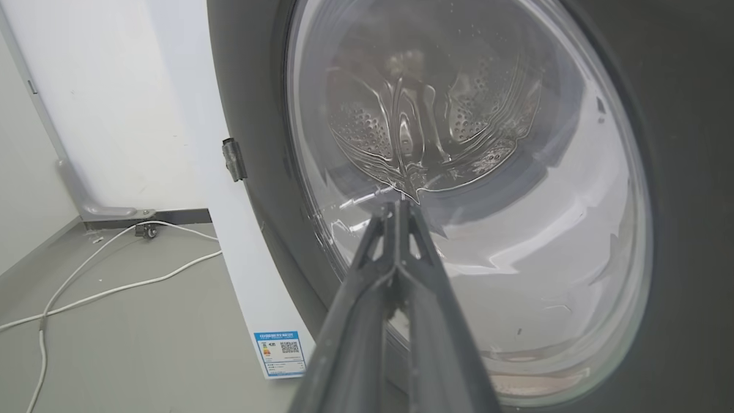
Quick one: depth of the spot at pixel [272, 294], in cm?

54.5

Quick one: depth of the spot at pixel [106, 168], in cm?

111.3

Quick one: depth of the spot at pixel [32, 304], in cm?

94.0

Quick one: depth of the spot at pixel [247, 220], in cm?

47.9

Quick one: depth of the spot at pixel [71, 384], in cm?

73.2

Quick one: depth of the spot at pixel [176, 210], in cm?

118.1

